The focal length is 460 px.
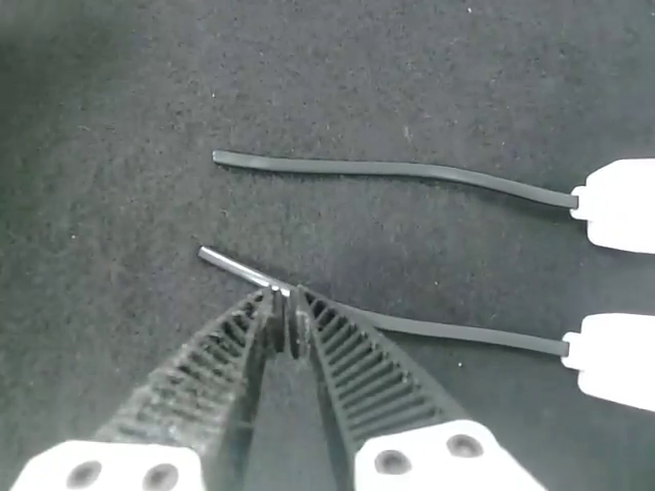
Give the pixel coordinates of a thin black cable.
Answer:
(441, 329)

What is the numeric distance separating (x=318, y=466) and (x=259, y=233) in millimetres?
81

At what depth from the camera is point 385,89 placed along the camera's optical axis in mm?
180

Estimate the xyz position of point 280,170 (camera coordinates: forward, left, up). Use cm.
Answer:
(17.3, 1.5, 2.5)

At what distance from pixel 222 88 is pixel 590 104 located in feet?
0.466

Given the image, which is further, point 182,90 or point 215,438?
point 182,90

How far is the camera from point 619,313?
16.5 centimetres

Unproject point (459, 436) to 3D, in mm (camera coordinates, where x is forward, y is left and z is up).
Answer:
(79, -23, -34)

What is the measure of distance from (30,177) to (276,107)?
9.4 centimetres

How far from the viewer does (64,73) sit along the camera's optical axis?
179mm

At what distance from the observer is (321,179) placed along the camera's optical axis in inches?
6.79

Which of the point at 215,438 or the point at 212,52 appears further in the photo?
the point at 212,52

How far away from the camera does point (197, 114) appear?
0.579 ft

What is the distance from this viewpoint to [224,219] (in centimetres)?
16.9

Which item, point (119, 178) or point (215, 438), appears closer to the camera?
point (215, 438)

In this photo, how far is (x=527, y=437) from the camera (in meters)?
0.156

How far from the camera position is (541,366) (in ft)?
0.527
